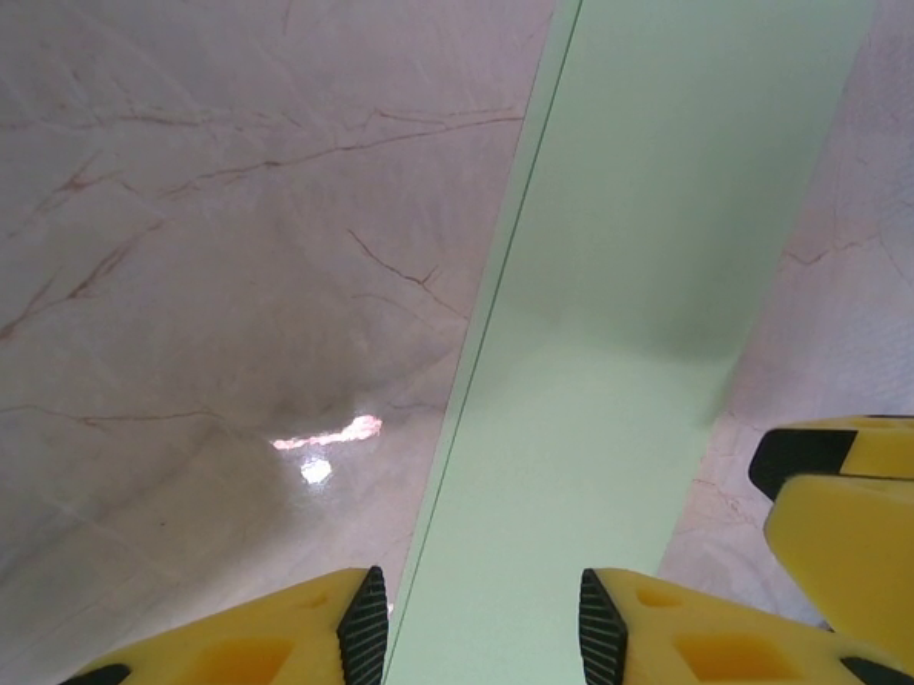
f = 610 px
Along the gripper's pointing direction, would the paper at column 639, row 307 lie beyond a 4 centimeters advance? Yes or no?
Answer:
yes
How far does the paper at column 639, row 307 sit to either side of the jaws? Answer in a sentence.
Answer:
The left/right displacement of the paper at column 639, row 307 relative to the tool tip is 0.04 meters right.
